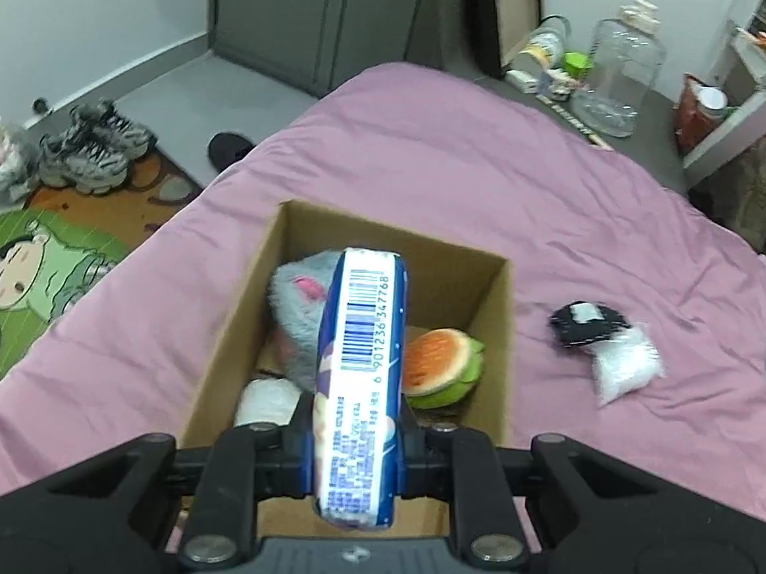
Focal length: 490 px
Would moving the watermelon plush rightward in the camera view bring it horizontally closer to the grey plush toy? no
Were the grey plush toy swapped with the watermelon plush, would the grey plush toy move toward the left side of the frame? no
